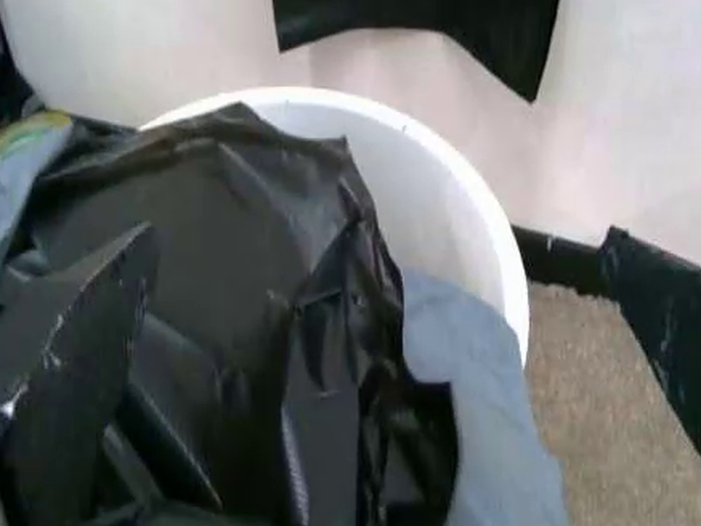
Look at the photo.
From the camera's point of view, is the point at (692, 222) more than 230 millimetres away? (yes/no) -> yes
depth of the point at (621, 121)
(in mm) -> Roughly 527 millimetres.
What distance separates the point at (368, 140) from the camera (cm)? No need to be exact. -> Close to 41 centimetres.
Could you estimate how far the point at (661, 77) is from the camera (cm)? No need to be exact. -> About 50 centimetres.
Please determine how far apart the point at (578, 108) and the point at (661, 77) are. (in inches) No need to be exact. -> I'd say 3 inches.
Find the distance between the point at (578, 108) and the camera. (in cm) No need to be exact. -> About 53 centimetres from the camera.
